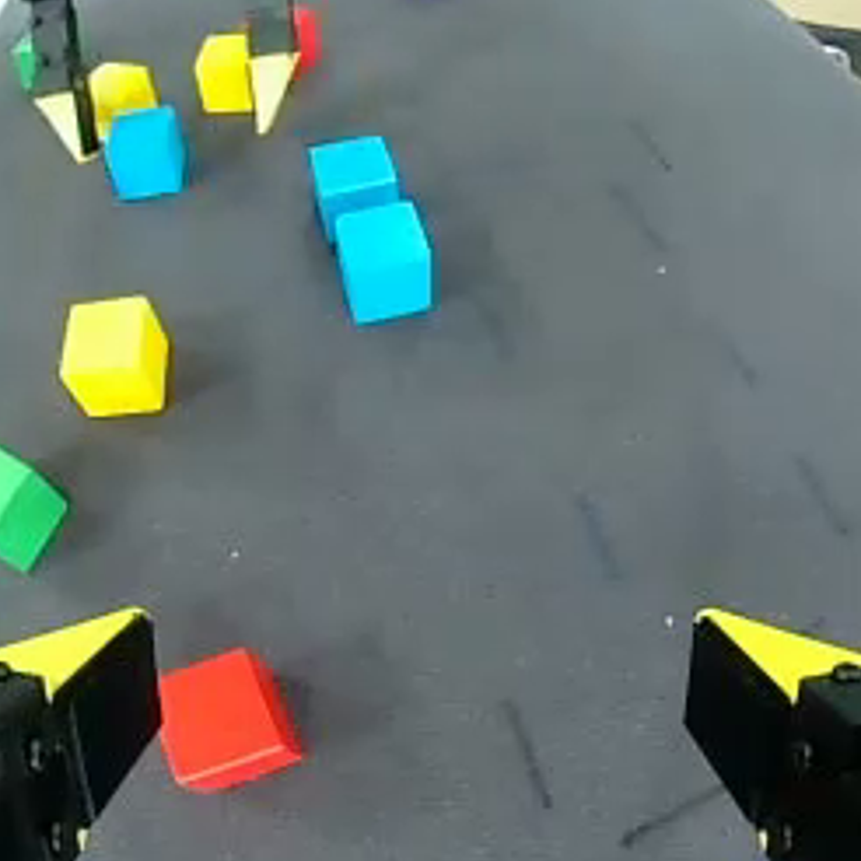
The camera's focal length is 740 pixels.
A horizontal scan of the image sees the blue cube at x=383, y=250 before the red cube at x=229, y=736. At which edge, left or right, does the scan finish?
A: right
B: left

B

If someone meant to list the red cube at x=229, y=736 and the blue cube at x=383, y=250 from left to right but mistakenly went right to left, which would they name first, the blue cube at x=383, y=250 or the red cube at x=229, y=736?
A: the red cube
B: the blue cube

B

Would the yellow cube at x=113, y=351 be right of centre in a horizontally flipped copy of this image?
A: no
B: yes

B

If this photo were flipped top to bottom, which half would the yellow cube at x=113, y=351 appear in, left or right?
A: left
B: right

A

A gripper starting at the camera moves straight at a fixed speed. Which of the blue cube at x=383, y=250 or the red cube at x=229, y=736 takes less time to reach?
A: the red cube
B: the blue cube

A

